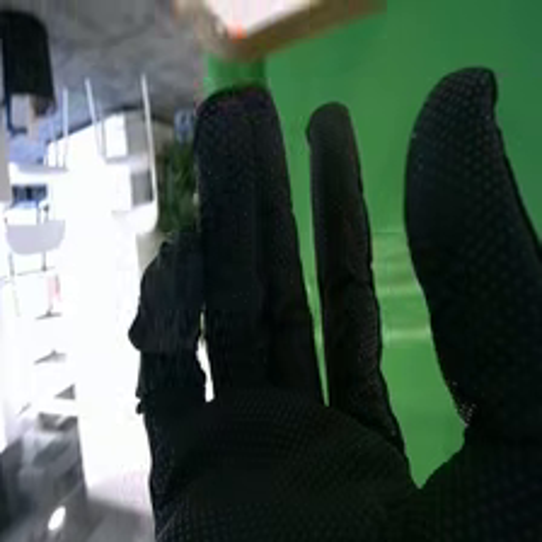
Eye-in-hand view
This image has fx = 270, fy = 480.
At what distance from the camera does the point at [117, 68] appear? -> 79.1 inches
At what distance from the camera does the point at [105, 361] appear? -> 103.1 inches
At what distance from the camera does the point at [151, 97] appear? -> 95.3 inches
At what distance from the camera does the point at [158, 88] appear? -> 91.3 inches
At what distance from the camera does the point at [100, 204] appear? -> 98.1 inches
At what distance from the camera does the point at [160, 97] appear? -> 96.7 inches
